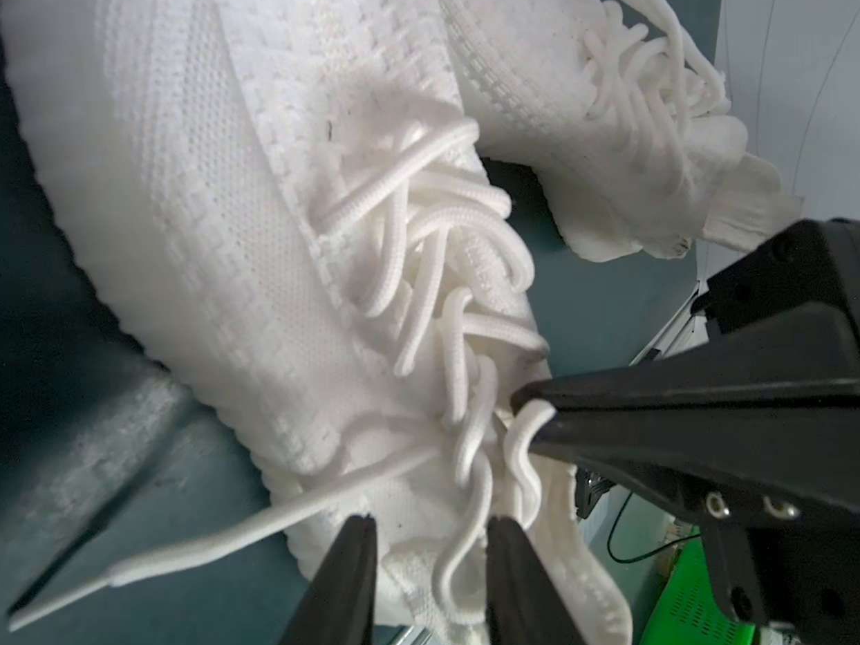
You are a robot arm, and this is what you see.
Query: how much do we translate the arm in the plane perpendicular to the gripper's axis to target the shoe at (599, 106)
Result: Needs 6.0 cm right and 6.5 cm up to point at the shoe at (599, 106).
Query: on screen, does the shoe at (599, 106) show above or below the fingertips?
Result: The shoe at (599, 106) appears above the fingertips in the camera image.
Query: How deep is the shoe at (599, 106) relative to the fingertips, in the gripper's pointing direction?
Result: 11.5 cm.
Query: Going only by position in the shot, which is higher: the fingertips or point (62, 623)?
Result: The fingertips are higher in the shot.
